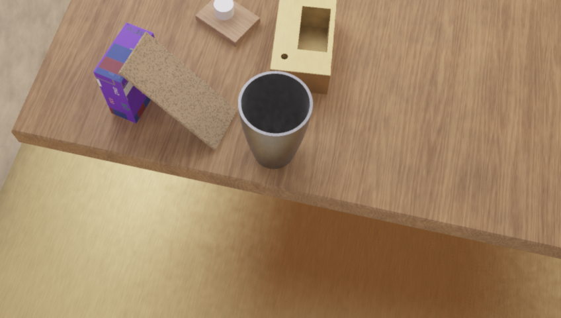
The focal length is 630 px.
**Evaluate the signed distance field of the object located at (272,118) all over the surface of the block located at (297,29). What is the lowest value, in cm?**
Approx. 5 centimetres.

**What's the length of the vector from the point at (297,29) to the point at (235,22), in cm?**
Approx. 9 centimetres.

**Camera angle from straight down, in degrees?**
Approx. 25°.

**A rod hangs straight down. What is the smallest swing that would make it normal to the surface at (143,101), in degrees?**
Approx. 90°.

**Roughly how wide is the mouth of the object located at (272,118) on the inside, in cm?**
Approx. 7 centimetres.

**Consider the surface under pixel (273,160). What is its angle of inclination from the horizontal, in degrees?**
Approx. 81°.

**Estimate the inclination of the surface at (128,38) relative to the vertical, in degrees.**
Approx. 90°.

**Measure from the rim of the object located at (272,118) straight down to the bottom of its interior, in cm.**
Approx. 10 centimetres.

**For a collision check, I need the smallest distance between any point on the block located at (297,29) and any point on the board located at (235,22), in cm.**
Approx. 2 centimetres.

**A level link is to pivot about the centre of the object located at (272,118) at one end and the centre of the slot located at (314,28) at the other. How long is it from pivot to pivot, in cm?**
Approx. 15 centimetres.

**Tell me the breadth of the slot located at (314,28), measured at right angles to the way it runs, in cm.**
Approx. 3 centimetres.

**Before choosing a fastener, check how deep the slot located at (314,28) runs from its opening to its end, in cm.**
Approx. 4 centimetres.

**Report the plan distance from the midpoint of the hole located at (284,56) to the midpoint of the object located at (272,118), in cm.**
Approx. 10 centimetres.

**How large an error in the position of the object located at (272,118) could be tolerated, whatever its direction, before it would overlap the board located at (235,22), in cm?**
Approx. 12 centimetres.

